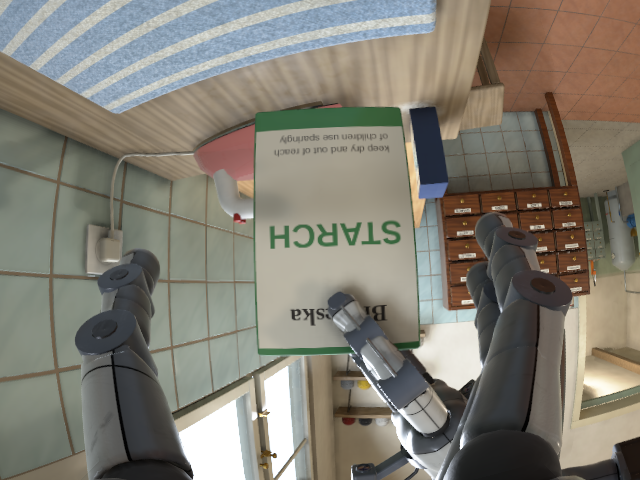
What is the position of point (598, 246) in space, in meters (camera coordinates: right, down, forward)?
(4.273, 0.100, 3.731)

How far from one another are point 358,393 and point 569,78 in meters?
2.356

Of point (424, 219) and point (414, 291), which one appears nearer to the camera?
point (414, 291)

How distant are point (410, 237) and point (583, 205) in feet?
19.126

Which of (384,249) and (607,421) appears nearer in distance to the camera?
(384,249)

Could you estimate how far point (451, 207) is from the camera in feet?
5.360

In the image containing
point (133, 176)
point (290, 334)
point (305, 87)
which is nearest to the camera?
point (290, 334)

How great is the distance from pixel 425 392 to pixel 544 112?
2.430 meters

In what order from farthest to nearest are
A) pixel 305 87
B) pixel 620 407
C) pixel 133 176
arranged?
pixel 620 407 → pixel 133 176 → pixel 305 87

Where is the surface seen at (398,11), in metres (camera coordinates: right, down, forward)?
(0.068, -0.197, 0.228)

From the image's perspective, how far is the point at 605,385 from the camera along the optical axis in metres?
2.581

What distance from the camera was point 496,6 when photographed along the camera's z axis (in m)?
0.978

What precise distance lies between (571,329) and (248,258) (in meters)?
1.981

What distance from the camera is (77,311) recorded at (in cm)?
42.5

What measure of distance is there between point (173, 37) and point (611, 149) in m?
3.693

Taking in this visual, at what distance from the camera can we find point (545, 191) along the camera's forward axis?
149.5 cm

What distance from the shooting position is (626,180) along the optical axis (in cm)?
311.4

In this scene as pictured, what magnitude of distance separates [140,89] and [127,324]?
0.341 metres

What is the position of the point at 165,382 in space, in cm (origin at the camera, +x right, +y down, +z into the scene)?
(-33.5, 30.9, 60.7)

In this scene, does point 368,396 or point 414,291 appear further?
point 368,396

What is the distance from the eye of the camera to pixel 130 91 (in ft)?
1.012

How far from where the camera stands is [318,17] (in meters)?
0.237

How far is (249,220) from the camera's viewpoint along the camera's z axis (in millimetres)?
1086
